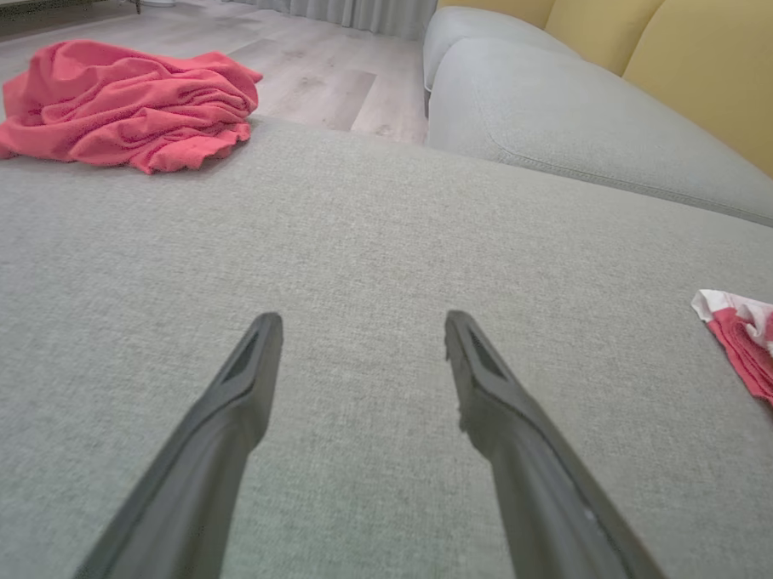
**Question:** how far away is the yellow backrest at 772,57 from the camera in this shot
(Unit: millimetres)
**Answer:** ~801 mm

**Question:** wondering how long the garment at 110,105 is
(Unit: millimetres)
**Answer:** ~190 mm

